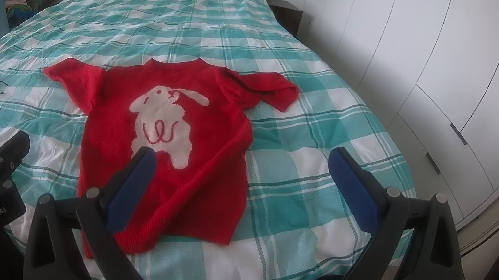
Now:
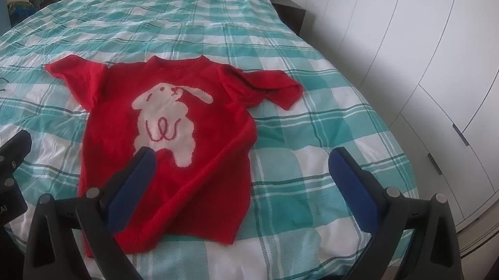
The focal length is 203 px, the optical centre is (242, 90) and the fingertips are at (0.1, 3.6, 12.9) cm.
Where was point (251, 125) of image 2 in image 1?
[248, 127]
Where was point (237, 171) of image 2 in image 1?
[234, 172]
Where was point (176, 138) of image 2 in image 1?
[173, 140]
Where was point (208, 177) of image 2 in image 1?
[205, 179]
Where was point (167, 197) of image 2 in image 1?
[164, 199]
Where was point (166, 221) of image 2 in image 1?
[164, 221]
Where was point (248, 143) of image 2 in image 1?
[245, 145]
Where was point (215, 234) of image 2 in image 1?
[212, 234]
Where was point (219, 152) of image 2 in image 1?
[216, 154]
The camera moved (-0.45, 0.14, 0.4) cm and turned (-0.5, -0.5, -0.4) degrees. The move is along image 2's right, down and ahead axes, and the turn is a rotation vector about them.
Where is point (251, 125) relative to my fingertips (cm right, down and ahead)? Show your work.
Match in image 1: (248, 127)
Lens distortion: small
Without the rotation = (248, 127) rotated by (0.5, 0.5, 0.4) degrees = (250, 125)
Shift in x = 250 - 251 = -1 px, too small to triangulate
Estimated depth ≈ 39.5 cm
Right of the camera ≈ 1.9 cm
Down from the camera ≈ 7.0 cm
From the fingertips = (right, down, depth) - fingertips = (1.9, 7.0, 39.5) - (0.1, 3.6, 12.9) = (1.8, 3.4, 26.6) cm
Between the fingers? no
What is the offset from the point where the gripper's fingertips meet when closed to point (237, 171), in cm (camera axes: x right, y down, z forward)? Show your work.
Match in image 1: (234, 172)
Lens distortion: small
Without the rotation = (234, 172) rotated by (0.5, 0.5, 0.4) degrees = (235, 170)
Shift in x = 235 - 237 = -2 px, too small to triangulate
Estimated depth ≈ 31.1 cm
Right of the camera ≈ -0.7 cm
Down from the camera ≈ 13.2 cm
From the fingertips = (right, down, depth) - fingertips = (-0.7, 13.2, 31.1) - (0.1, 3.6, 12.9) = (-0.8, 9.6, 18.2) cm
Between the fingers? no
